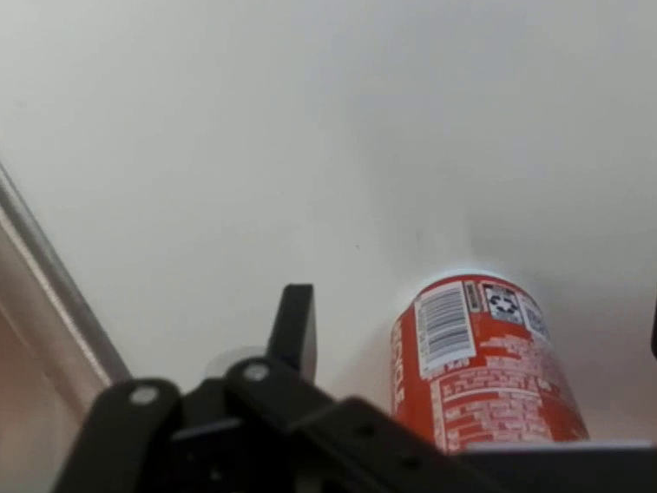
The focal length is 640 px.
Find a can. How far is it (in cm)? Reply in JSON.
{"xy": [478, 363], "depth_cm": 18.2}
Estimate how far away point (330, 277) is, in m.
0.23
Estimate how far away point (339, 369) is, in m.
0.25
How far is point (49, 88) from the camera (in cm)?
20.1
